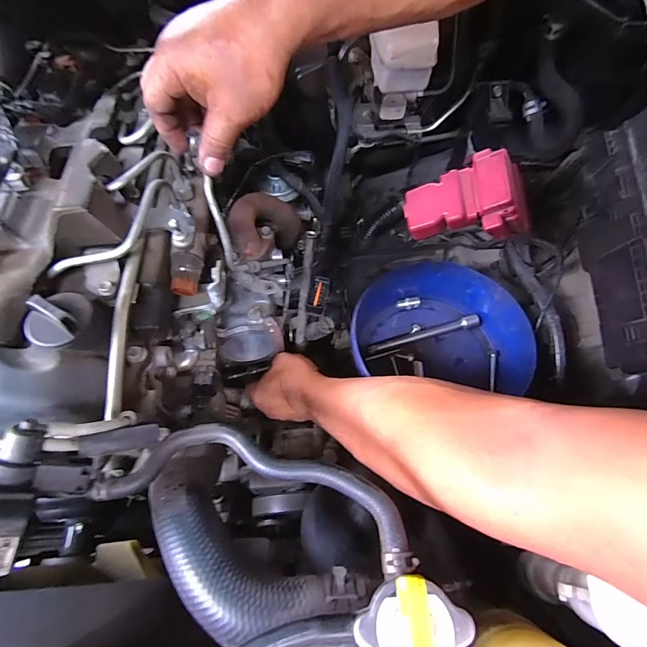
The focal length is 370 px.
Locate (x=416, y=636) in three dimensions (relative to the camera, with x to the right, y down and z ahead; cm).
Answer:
(4.5, 15.4, 17.7)

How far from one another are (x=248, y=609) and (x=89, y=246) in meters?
0.30

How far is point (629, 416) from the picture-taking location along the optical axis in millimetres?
201

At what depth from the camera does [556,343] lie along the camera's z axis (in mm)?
410

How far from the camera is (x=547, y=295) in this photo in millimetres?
428

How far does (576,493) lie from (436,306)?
351 mm

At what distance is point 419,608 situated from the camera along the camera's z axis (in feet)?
0.60

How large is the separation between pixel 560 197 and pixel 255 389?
0.44 m

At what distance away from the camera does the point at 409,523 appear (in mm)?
358

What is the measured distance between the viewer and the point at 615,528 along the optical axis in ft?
0.58

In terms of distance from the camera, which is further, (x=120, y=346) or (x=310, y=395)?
(x=310, y=395)

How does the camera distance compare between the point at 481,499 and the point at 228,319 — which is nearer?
the point at 481,499

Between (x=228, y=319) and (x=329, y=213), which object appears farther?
(x=329, y=213)

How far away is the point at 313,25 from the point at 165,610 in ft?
1.35

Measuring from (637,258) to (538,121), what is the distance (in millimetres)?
268

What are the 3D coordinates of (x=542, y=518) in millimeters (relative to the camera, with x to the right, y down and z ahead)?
(118, 105, 200)

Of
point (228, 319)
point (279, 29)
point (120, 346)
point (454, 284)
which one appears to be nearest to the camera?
point (279, 29)

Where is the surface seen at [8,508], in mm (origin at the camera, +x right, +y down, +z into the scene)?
(-176, 104, 198)

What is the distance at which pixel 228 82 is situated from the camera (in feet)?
0.87

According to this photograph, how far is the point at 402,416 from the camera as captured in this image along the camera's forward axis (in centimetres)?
28.9

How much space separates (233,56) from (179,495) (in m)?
0.31

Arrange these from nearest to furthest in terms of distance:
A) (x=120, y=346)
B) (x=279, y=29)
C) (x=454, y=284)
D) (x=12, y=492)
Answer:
1. (x=12, y=492)
2. (x=279, y=29)
3. (x=120, y=346)
4. (x=454, y=284)

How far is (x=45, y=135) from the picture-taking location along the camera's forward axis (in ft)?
1.17
